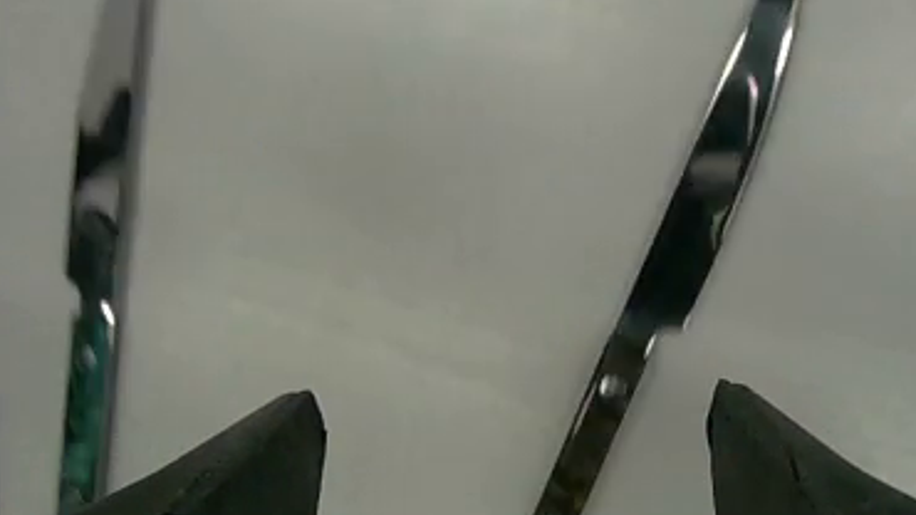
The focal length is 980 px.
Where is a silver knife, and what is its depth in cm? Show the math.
Location: (669, 263)
Opposite edges: (627, 299), (684, 324)
Span in pixels = √((684 - 627)² + (324 - 299)²) = 62 px
Actual span ≈ 1.7 cm
Distance = focal length × actual span / span in pixels = 980 × 1.7 / 62 = 26.9 cm
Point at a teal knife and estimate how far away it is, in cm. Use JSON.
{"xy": [100, 226], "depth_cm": 29.3}
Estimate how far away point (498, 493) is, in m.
0.289
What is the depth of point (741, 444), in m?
0.126
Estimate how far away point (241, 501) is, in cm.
10.9
